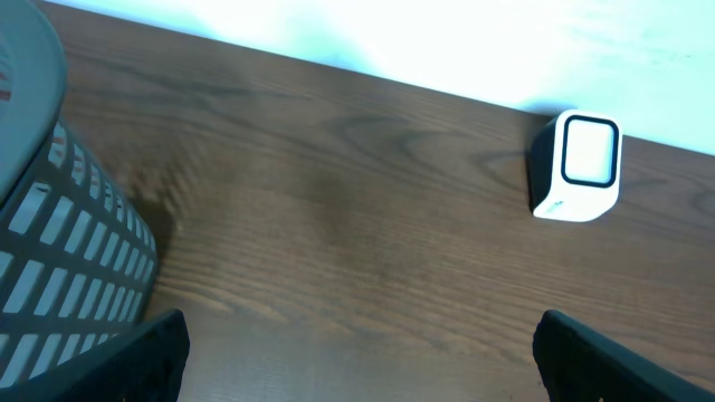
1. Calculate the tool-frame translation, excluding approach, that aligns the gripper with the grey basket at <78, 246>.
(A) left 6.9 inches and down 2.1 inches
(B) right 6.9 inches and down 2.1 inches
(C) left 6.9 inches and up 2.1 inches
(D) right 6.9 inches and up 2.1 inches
(A) left 6.9 inches and down 2.1 inches
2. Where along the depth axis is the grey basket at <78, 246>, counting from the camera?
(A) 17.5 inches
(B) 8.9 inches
(B) 8.9 inches
